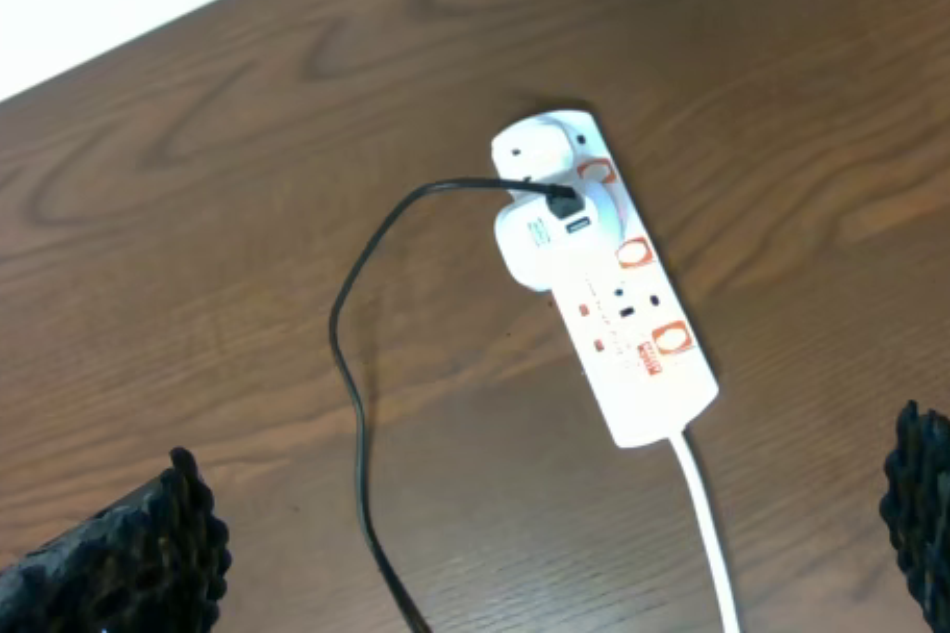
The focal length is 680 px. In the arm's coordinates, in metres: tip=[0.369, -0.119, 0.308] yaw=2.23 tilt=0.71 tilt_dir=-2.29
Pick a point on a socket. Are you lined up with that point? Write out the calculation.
Socket: pixel (592, 265)
Where the gripper would land, going straight down: (619, 453)
Error right in the image: about -0.012 m
Error up in the image: about 0.107 m
Image right, in the arm's axes = (cos(yaw), sin(yaw)) = (cos(2.23), sin(2.23)) = (-0.612, 0.790)
Image up, in the arm's axes = (-sin(yaw), cos(yaw)) = (-0.790, -0.612)
Move = error right * image right + error up * image up = -0.012 * (-0.612, 0.790) + 0.107 * (-0.790, -0.612) = (-0.077, -0.075) m
Target = tip + move = (0.369, -0.119) + (-0.077, -0.075) = (0.292, -0.194) m
Length of the move = sqrt((-0.077)^2 + (-0.075)^2) = 0.107 m
Lined up (within 0.02 m)? 0.107 >= 0.02, so no
